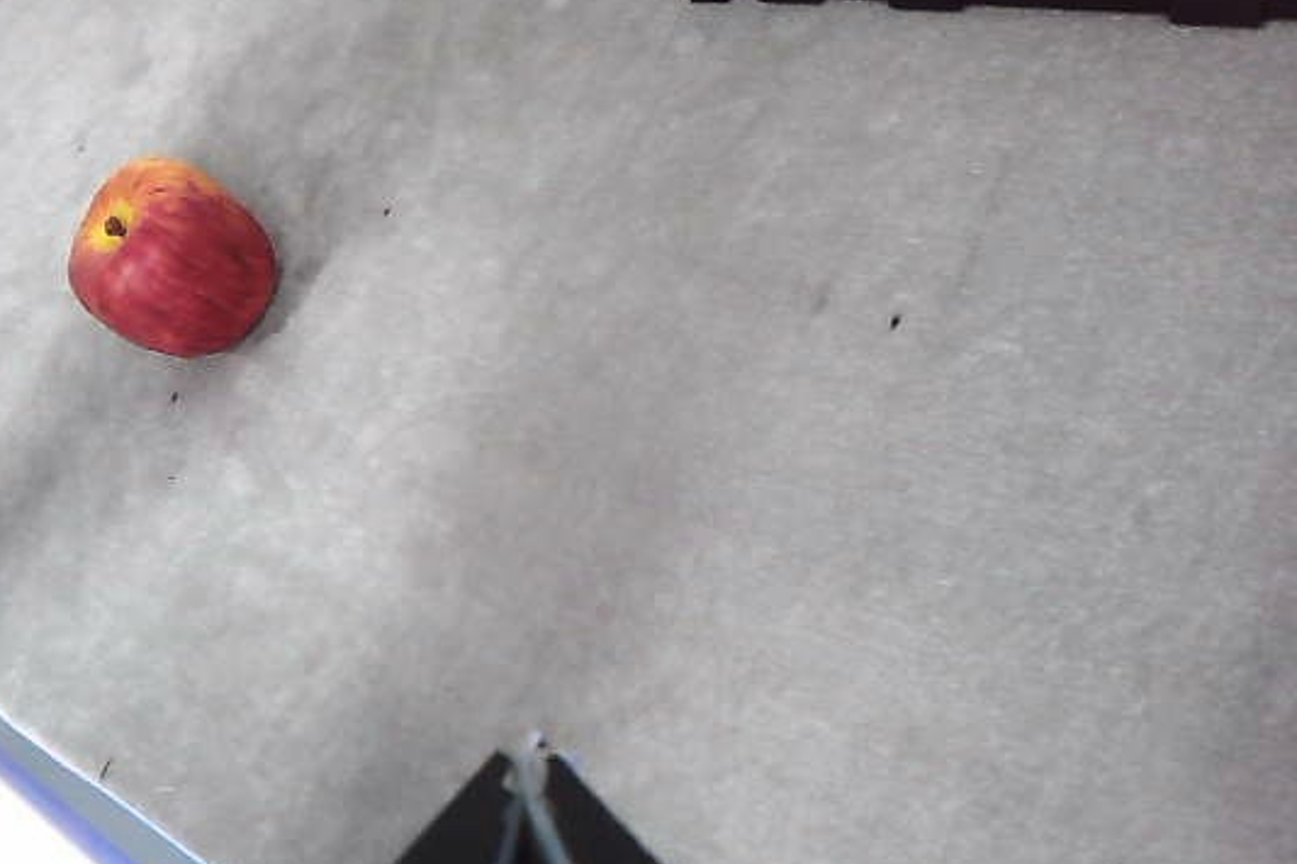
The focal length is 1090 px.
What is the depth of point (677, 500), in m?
0.349
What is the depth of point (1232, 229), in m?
0.296
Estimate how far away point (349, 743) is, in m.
0.380
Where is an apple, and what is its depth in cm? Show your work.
Pixel: (169, 256)
Edge pixels: (124, 337), (222, 189)
Apparent span = sqrt((222 - 124)^2 + (337 - 189)^2) = 178 px
Real span: about 6.9 cm
Depth = focal length * real span / apparent span = 1090 * 6.9 / 178 = 42.3 cm
